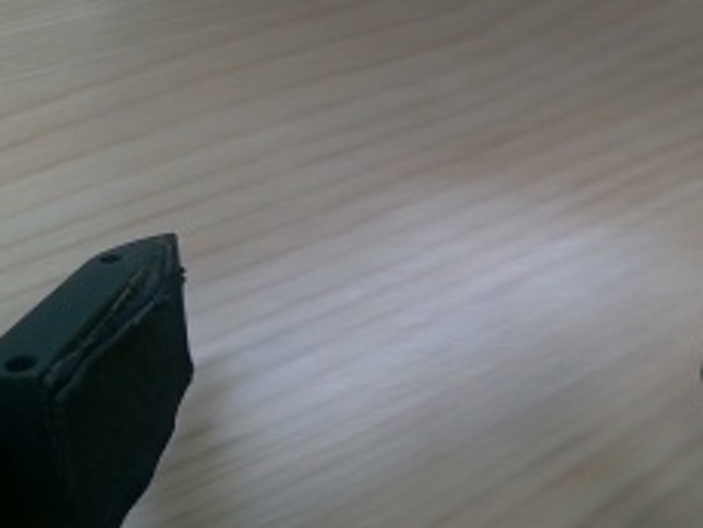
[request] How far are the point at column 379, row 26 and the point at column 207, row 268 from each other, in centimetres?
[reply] Approximately 7.2 centimetres
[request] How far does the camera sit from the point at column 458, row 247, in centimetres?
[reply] Approximately 12.9 centimetres
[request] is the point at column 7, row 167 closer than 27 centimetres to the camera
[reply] Yes
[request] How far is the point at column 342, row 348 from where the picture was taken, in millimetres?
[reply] Approximately 118 millimetres
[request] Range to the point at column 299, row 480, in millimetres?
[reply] Approximately 108 millimetres
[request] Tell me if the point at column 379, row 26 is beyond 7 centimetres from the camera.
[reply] Yes
